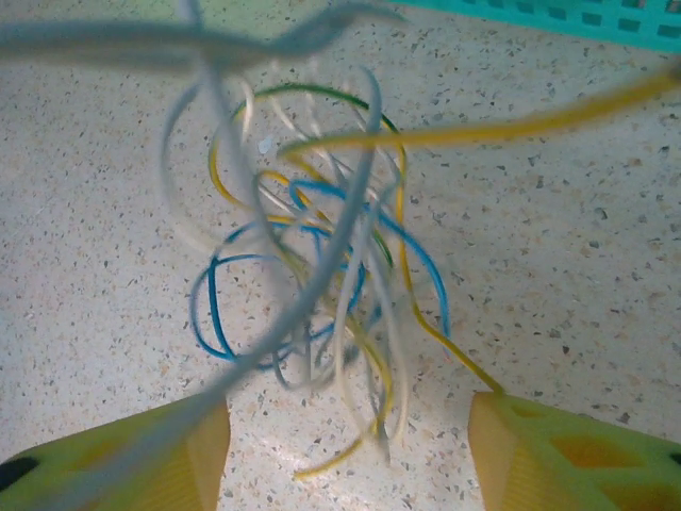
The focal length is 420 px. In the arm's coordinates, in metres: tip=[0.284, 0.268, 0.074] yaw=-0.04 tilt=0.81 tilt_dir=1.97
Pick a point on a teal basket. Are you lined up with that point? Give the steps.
Teal basket: at (644, 23)
Going straight down, the gripper lands at: (419, 396)
Gap right in the image ≈ 0.079 m
Gap up in the image ≈ 0.106 m
Image right, in the arm's axes = (cos(yaw), sin(yaw)) = (cos(-0.04), sin(-0.04)) = (0.999, -0.040)
Image up, in the arm's axes = (-sin(yaw), cos(yaw)) = (0.040, 0.999)
Move = gap right * image right + gap up * image up = 0.079 * (0.999, -0.040) + 0.106 * (0.040, 0.999) = (0.083, 0.103) m
Target = tip + move = (0.284, 0.268) + (0.083, 0.103) = (0.367, 0.371) m
Distance to move = sqrt(0.083^2 + 0.103^2) = 0.132 m
Lined up (within 0.02 m)? 0.132 >= 0.02, so no
